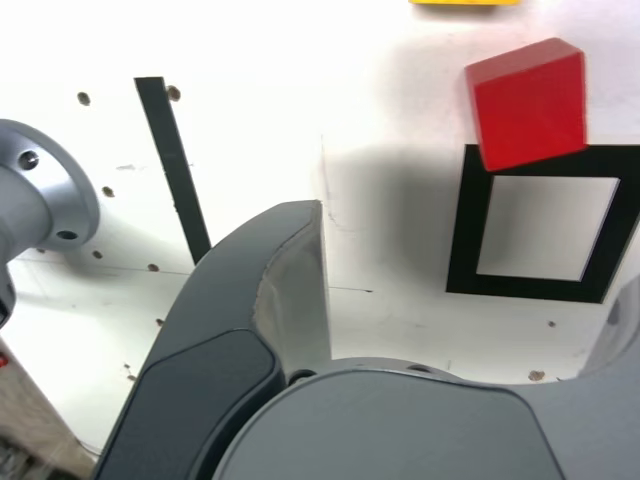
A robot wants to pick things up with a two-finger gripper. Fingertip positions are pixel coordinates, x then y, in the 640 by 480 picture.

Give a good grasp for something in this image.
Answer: [[447, 116], [593, 76]]

